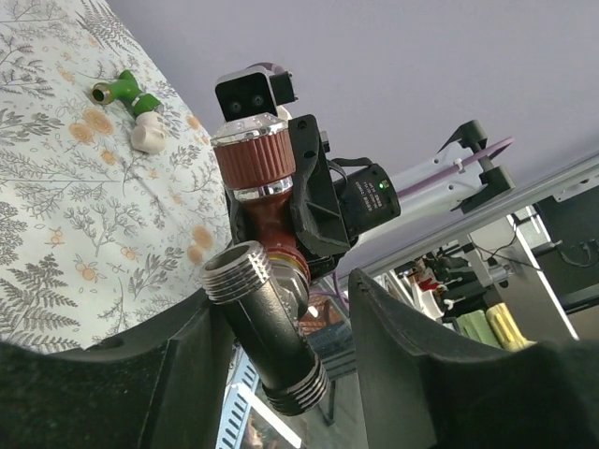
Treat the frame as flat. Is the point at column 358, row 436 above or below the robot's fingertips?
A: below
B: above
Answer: A
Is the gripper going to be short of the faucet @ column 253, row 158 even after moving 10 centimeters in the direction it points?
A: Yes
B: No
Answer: B
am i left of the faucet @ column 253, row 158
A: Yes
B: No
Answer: B
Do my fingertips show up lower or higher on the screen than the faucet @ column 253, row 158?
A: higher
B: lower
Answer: B
